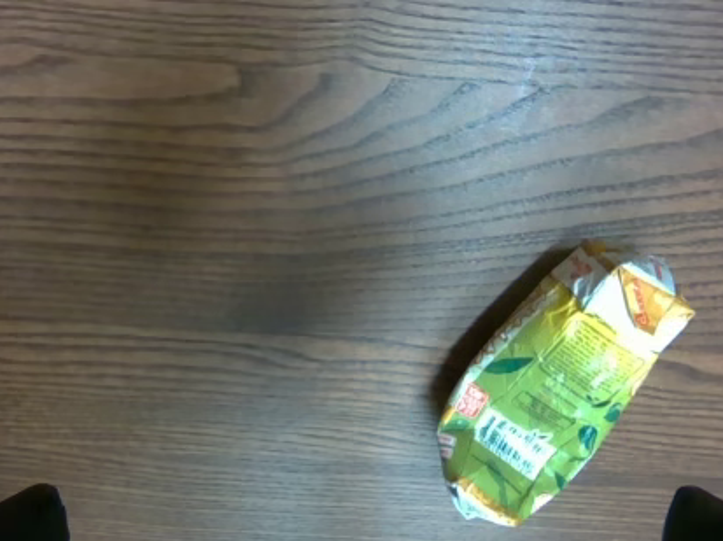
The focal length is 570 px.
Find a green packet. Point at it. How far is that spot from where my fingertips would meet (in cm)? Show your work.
Where the fingertips would meet: at (351, 518), depth: about 9.5 cm
Green packet: at (541, 394), depth: about 24.8 cm
Ahead = object depth - fingertip depth = 24.8 - 9.5 = 15.3 cm
Right of the fingertips: about 8.2 cm
Down from the fingertips: about 0.0 cm
Distance = sqrt(ahead^2 + right^2 + down^2) = sqrt(15.3^2 + 8.2^2 + 0.0^2) = 17.4 cm
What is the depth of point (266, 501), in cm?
31.9
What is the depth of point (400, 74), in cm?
24.6
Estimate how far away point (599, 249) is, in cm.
25.5
